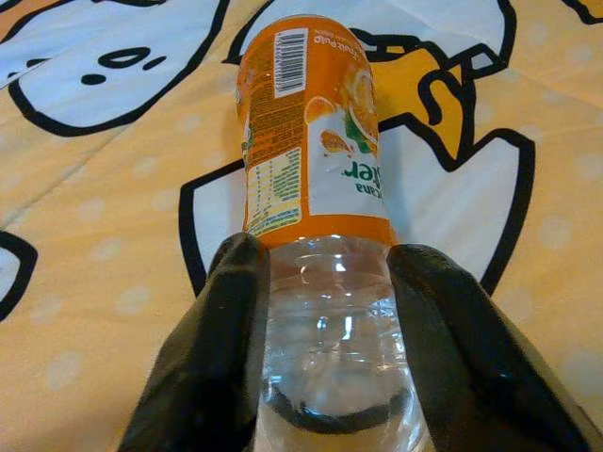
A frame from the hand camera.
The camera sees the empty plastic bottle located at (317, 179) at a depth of 11.9 cm.
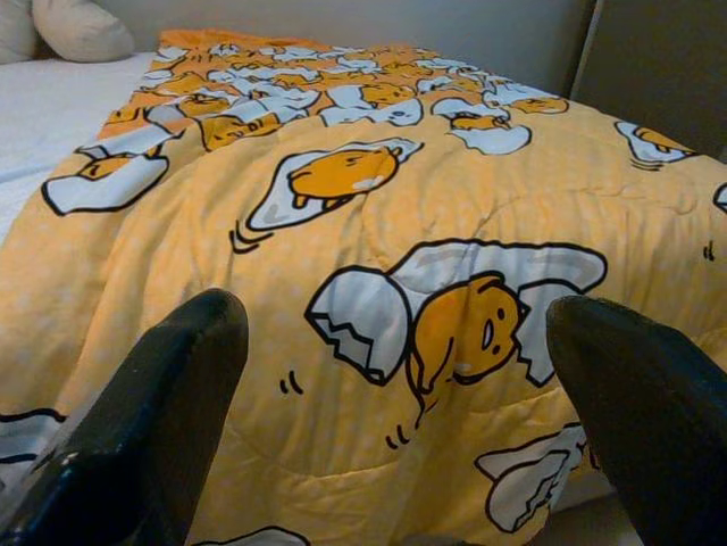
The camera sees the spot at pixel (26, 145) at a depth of 65.6 cm.
